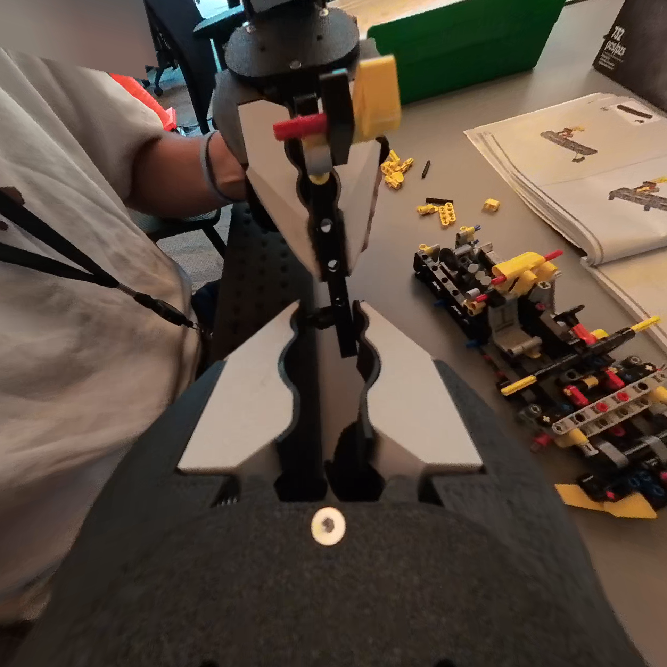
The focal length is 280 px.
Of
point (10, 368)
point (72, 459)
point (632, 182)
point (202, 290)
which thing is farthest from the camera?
point (202, 290)

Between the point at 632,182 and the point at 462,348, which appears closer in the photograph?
the point at 462,348

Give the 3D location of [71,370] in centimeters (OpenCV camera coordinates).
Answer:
(-19.7, 2.8, 21.1)

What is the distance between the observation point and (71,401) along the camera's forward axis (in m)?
0.208

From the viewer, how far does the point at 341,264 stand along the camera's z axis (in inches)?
4.63

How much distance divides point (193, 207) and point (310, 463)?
13.05 inches

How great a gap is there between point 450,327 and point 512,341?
50 millimetres

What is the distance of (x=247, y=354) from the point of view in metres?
0.098

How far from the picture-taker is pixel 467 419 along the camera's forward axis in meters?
0.074

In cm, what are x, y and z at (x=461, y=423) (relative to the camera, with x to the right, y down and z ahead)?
(3.3, 2.3, 7.3)

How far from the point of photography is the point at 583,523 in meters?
0.176

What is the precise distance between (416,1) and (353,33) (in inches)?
21.01

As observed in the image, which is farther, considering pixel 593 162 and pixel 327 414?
pixel 593 162

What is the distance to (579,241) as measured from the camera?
0.856ft

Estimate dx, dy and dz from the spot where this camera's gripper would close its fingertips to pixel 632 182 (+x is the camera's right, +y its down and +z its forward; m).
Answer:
(0.305, -0.138, 0.132)

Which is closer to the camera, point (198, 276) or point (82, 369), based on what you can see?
point (82, 369)

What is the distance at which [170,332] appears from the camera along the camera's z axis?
0.286m

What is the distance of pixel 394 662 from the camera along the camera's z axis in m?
0.036

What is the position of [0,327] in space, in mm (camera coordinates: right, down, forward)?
(-210, -4, 176)

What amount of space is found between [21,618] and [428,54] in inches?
29.71

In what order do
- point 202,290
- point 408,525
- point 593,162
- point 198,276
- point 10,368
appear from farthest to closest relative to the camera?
point 198,276, point 202,290, point 593,162, point 10,368, point 408,525

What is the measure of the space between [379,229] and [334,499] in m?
0.280

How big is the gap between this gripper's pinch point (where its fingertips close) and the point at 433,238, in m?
0.214

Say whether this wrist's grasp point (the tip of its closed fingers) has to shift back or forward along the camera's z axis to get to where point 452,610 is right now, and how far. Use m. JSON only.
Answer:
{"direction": "back", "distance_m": 0.112}

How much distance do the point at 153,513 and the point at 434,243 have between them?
0.320m

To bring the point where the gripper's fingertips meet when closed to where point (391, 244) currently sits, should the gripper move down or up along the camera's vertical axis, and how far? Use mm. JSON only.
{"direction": "up", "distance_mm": 86}

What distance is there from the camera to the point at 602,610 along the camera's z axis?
0.043 meters
